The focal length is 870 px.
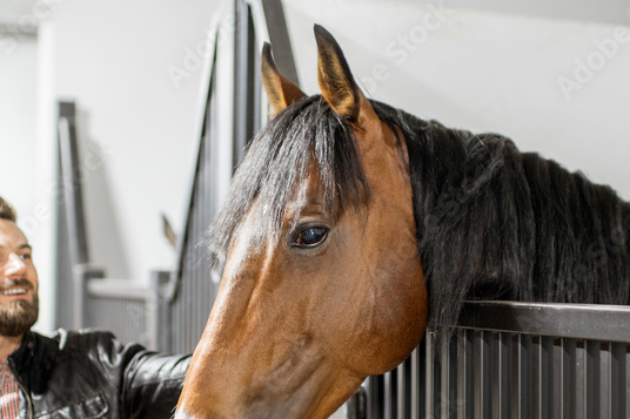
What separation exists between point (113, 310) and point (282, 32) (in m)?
1.81

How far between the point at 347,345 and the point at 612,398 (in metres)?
0.35

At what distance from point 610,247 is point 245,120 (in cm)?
101

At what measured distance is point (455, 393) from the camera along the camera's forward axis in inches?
52.1

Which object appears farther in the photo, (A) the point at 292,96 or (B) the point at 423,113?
(B) the point at 423,113

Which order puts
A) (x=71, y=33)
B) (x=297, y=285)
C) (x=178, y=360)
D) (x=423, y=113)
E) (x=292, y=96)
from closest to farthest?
1. (x=297, y=285)
2. (x=292, y=96)
3. (x=178, y=360)
4. (x=423, y=113)
5. (x=71, y=33)

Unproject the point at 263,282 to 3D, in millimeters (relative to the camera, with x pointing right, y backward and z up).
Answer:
(-69, -1175, -99)

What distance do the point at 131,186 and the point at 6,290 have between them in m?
2.83

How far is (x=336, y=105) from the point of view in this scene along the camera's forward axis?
4.04 feet

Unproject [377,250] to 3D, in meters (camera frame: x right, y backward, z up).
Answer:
(0.09, -1.20, -0.06)

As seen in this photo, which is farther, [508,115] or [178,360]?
[508,115]

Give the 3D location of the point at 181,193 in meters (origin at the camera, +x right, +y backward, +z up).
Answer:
(-0.71, -4.62, 0.09)

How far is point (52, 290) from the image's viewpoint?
4.58 meters

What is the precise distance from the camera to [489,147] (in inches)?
52.3

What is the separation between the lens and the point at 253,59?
2.12 metres

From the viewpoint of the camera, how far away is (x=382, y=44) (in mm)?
2371

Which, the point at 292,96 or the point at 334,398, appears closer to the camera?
the point at 334,398

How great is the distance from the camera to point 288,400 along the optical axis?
3.82ft

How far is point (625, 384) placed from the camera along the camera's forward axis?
991 millimetres

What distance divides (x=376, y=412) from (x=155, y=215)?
318 cm

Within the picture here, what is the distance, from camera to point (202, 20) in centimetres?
465

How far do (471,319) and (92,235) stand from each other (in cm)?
362

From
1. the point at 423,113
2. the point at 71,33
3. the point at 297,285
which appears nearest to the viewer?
the point at 297,285
